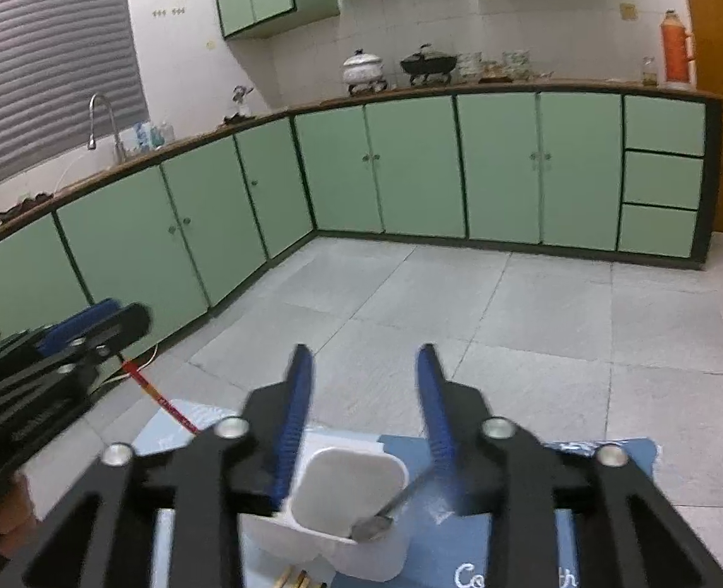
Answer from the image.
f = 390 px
For this image, determine the depth of point (380, 333).
Answer:
4.7 feet
Estimate depth: point (437, 234).
Answer:
6.3 feet
how far away is point (343, 155) from the camera in this shot
Answer:
6.4 feet
camera to point (105, 76) distance pls
Answer:
4.8 feet
Report the depth value at point (286, 128).
Answer:
6.5 feet
